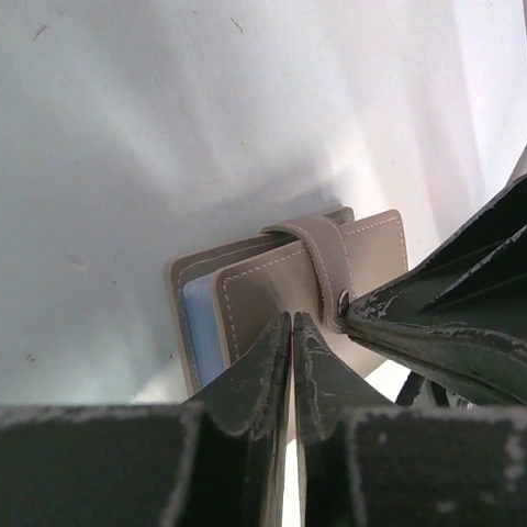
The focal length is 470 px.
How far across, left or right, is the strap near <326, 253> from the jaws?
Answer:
0.5 in right
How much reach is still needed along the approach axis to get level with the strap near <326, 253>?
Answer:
About 1.0 in
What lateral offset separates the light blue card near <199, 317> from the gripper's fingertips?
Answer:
1.0 in left
